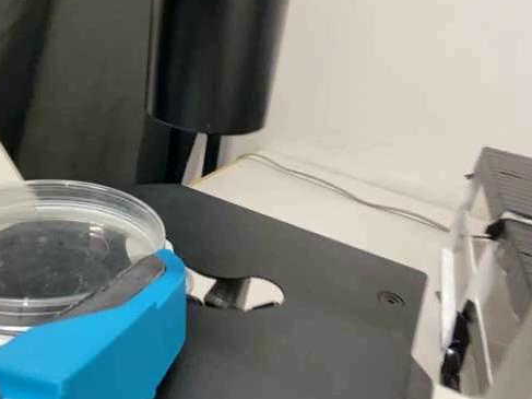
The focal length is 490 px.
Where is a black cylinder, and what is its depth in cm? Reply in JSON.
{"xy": [220, 1], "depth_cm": 15.7}
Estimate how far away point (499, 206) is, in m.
0.421
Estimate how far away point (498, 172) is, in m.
0.503
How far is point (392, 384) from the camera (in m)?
0.185
